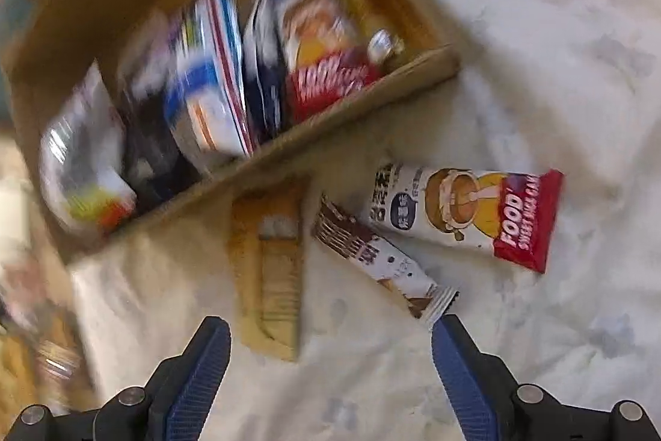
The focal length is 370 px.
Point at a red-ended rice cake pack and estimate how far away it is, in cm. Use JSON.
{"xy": [467, 211], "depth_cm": 15.3}
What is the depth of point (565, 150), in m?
0.134
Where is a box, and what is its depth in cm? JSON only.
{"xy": [346, 108], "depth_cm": 12.8}
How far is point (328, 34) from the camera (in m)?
0.153
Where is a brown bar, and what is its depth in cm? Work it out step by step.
Location: (382, 265)
Edge pixels: (368, 276), (392, 244)
Apparent size = sqrt((392 - 368)^2 + (276 - 244)^2) = 40 px
Actual size: about 1.9 cm
Distance = focal length * actual size / apparent size = 370 * 1.9 / 40 = 17.6 cm
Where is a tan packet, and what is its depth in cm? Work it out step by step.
Location: (271, 272)
Edge pixels: (259, 352), (269, 188)
Apparent size = sqrt((269 - 259)^2 + (352 - 188)^2) = 164 px
Actual size: about 10.3 cm
Distance = focal length * actual size / apparent size = 370 * 10.3 / 164 = 23.2 cm
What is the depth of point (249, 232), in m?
0.222
